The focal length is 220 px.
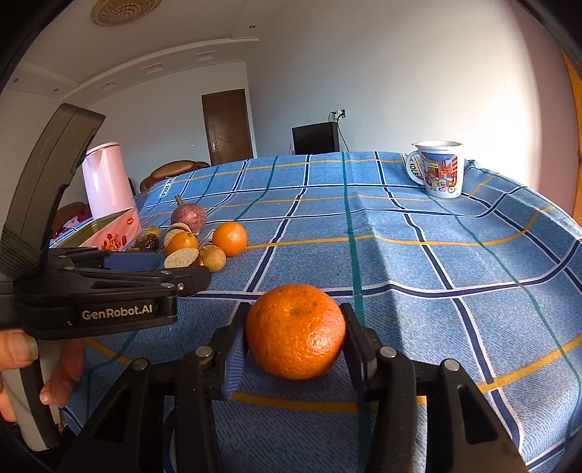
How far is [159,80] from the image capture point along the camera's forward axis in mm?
2806

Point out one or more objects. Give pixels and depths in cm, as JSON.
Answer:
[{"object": "rough-skinned tangerine", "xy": [295, 330], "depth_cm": 8.6}]

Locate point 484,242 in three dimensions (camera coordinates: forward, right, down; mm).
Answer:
(184, 216, -9)

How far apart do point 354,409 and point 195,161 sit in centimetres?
461.9

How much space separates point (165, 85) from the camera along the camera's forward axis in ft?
9.568

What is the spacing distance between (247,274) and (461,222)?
27.1 cm

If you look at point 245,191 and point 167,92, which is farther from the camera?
point 167,92

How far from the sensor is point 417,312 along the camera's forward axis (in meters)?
0.123

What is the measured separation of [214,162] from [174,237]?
14.771 feet

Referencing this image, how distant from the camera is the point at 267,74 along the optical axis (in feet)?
8.600

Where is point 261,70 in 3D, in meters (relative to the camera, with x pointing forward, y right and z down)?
(2.751, -0.523, -2.956)

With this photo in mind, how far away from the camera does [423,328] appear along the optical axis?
0.367 ft

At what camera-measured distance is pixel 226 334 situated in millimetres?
84

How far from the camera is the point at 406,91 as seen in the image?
94.0cm

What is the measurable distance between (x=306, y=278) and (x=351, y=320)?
0.079 metres

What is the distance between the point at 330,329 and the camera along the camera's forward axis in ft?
0.290

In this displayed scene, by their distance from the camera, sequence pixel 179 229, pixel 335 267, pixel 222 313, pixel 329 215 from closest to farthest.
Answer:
pixel 222 313, pixel 335 267, pixel 179 229, pixel 329 215

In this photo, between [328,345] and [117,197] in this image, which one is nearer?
[328,345]
